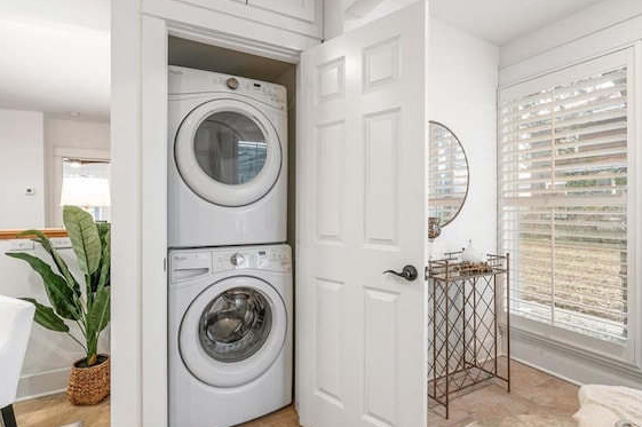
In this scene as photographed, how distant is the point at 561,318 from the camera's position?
8.16 ft

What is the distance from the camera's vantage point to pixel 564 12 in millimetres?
2359

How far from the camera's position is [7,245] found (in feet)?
6.88

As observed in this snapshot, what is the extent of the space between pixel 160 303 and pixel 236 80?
3.96 feet

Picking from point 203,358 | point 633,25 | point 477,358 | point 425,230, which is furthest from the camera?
point 477,358

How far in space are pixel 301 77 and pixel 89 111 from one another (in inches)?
119

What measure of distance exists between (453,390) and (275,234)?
5.05ft

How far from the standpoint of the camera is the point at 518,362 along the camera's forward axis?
2.74 m

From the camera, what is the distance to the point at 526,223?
2.66m

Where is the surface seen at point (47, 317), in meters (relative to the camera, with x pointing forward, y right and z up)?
(2.01, -1.59, -0.60)

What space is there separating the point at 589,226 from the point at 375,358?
1795 mm

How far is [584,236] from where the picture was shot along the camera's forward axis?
2.35 metres

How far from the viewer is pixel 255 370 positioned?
6.33ft

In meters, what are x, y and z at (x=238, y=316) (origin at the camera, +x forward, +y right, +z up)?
(1.97, -0.47, -0.58)

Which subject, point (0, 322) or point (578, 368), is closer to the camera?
point (0, 322)

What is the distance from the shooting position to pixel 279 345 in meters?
2.02

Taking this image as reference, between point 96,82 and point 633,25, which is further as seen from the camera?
point 96,82

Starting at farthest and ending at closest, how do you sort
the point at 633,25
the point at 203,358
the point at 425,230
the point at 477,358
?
1. the point at 477,358
2. the point at 633,25
3. the point at 203,358
4. the point at 425,230

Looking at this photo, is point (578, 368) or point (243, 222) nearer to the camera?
point (243, 222)

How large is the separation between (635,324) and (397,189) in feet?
6.15

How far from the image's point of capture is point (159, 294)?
1.61 meters

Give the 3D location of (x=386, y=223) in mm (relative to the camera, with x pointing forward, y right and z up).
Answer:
(1536, 287, -45)

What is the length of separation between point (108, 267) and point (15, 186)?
8.12 ft
